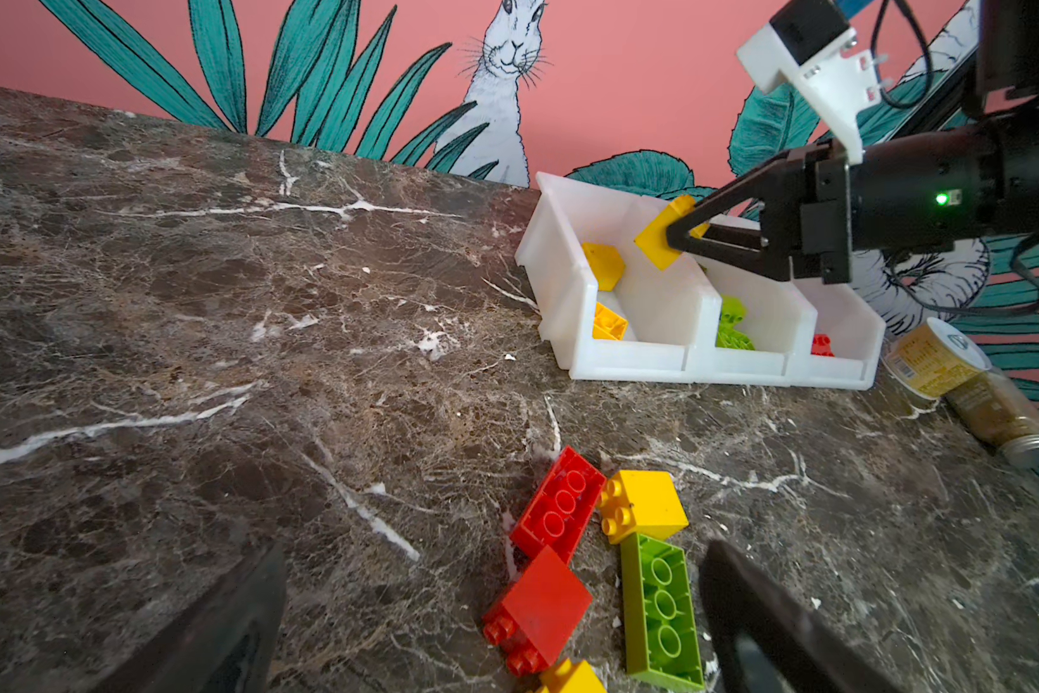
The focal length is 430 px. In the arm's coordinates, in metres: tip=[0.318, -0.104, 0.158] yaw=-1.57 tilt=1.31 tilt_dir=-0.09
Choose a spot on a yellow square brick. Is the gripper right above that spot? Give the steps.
Yellow square brick: at (641, 506)
Spot straight below the gripper: (383, 686)
Gap right in the picture ≈ 0.135 m
Gap up in the picture ≈ 0.082 m
Picture right, in the arm's axes = (cos(yaw), sin(yaw)) = (cos(-1.57), sin(-1.57)) = (0.001, -1.000)
Picture up, in the arm's axes = (-sin(yaw), cos(yaw)) = (1.000, 0.001)
Move = gap right · picture right + gap up · picture up = 0.135 · (0.001, -1.000) + 0.082 · (1.000, 0.001) = (0.082, -0.135) m
Target = tip + move = (0.318, -0.104) + (0.082, -0.135) = (0.400, -0.239) m
Length of the move = √(0.082² + (-0.135)²) = 0.158 m
Lined up (within 0.02 m)? 0.158 ≥ 0.02, so no
